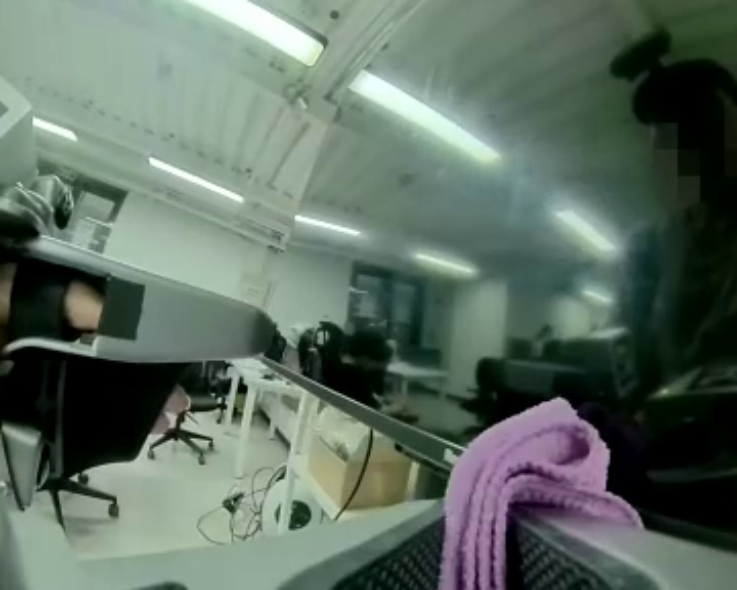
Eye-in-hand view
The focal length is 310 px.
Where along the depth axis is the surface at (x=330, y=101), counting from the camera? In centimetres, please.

237.8 centimetres

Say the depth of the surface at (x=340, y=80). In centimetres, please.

215.8 centimetres

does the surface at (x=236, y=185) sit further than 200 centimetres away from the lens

Yes

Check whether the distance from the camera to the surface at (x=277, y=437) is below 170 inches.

Yes

